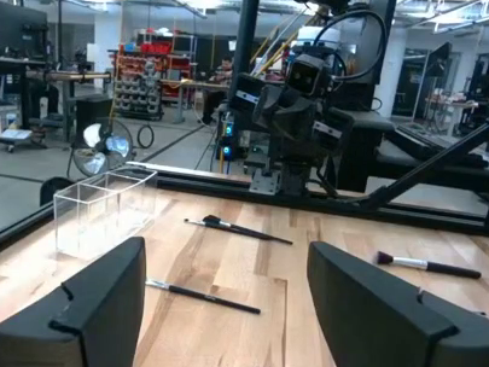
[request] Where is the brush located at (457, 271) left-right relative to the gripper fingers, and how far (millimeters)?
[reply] right 261 millimeters
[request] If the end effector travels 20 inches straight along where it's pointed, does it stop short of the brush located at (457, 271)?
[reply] no
